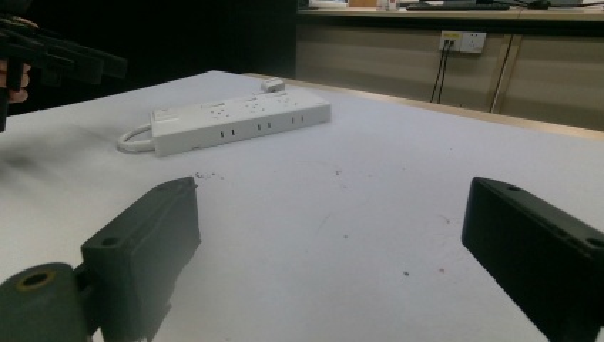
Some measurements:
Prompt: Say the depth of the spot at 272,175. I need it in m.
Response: 0.287 metres

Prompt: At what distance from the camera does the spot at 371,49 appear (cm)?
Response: 153.8 centimetres

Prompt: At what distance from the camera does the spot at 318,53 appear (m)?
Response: 1.719 metres

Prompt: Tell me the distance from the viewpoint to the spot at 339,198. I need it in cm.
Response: 25.2 centimetres

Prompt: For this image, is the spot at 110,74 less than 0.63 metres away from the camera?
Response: yes

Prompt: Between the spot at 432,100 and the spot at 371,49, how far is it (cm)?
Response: 39.3 centimetres

